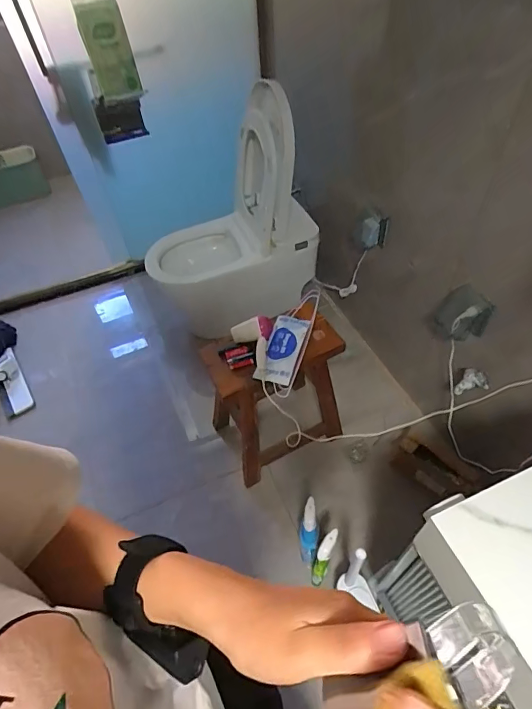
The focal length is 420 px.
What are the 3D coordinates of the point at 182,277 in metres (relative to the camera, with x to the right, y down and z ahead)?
(-0.331, -0.304, 1.654)

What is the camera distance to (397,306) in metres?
1.663

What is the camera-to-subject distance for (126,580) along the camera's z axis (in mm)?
298

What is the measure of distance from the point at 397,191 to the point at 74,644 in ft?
4.959

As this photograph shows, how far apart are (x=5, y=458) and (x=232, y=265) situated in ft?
4.612

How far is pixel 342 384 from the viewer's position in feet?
5.691

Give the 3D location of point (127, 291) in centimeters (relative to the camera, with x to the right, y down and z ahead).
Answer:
(-82.1, -37.5, 248.9)

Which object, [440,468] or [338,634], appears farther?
[440,468]

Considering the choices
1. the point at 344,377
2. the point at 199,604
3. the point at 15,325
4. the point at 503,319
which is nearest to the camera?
the point at 199,604

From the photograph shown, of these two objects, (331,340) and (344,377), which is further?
(344,377)

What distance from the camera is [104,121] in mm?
1956

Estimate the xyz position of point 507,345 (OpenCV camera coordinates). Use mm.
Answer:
(658, -24, 1144)

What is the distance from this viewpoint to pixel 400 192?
1.421m

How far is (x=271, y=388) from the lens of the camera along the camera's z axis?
46.54 inches

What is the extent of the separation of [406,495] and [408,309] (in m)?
0.672

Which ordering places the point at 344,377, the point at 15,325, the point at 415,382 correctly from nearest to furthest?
the point at 415,382 → the point at 344,377 → the point at 15,325

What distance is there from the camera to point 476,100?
3.574ft

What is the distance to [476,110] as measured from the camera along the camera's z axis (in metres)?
1.104

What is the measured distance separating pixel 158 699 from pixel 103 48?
192.8cm

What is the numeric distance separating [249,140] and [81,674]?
1720 millimetres

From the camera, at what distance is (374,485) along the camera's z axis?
148.2cm

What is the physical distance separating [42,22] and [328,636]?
1943mm

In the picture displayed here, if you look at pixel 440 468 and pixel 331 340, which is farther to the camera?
pixel 440 468
